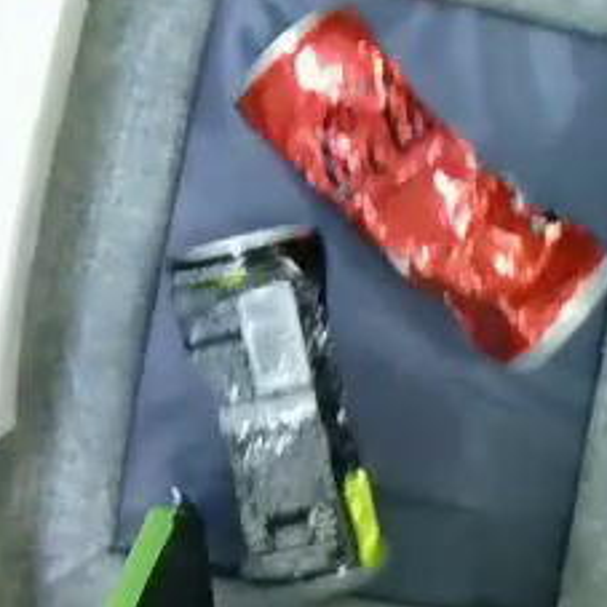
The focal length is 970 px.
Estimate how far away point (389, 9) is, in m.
0.327
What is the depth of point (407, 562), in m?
0.329
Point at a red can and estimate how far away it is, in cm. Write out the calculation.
Position in the image: (426, 183)
Edge pixels: (276, 41), (574, 329)
Size in pixels = √((574 − 276)² + (329 − 41)²) = 414 px
True size ≈ 12.6 cm
Depth = focal length × true size / size in pixels = 970 × 12.6 / 414 = 29.5 cm
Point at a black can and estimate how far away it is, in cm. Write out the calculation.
Position in the image: (274, 410)
Edge pixels: (238, 236), (313, 589)
Size in pixels = √((313 − 238)² + (589 − 236)²) = 361 px
True size ≈ 10.8 cm
Depth = focal length × true size / size in pixels = 970 × 10.8 / 361 = 29.0 cm
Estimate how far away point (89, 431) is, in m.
0.309
